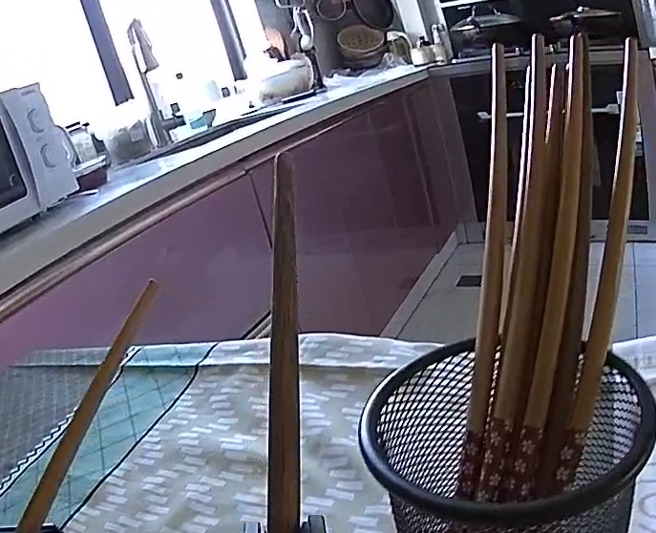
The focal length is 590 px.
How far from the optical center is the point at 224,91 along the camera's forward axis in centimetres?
225.1

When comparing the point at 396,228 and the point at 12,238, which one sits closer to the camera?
the point at 12,238

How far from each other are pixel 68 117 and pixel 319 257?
0.867 meters

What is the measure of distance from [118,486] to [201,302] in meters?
0.749

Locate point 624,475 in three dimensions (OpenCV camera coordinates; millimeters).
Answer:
(73, 46, 123)

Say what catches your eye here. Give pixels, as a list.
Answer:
- black mesh cup (513, 509)

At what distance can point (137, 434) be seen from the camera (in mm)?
372

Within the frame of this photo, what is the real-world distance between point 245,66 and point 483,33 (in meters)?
1.010

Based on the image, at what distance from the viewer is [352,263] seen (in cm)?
164.9

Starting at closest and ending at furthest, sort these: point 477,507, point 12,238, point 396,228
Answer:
point 477,507 < point 12,238 < point 396,228

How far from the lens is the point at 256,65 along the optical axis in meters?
2.387

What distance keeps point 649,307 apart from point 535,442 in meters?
1.853

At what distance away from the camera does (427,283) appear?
2205 millimetres

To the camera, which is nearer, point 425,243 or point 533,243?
point 533,243

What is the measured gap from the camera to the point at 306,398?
0.356 m

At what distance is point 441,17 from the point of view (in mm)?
2589

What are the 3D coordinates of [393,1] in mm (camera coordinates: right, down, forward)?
(345, -1349, 2737)

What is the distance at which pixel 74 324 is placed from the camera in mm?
799
